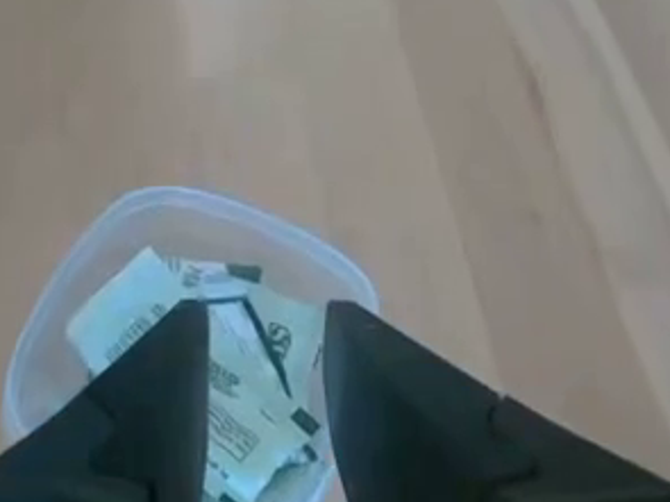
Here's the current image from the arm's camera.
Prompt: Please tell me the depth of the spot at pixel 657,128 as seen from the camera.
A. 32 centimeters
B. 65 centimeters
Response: A.

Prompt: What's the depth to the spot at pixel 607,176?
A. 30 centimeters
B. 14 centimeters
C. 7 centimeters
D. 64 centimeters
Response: A.

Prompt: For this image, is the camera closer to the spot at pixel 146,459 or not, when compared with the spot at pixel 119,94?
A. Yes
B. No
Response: A.

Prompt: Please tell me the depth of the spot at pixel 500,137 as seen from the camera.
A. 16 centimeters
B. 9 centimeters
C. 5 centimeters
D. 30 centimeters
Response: D.

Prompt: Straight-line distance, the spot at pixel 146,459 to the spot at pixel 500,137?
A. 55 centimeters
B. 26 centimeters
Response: B.

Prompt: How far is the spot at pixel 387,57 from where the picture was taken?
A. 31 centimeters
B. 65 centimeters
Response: A.

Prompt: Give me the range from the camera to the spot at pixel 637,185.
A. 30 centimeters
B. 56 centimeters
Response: A.

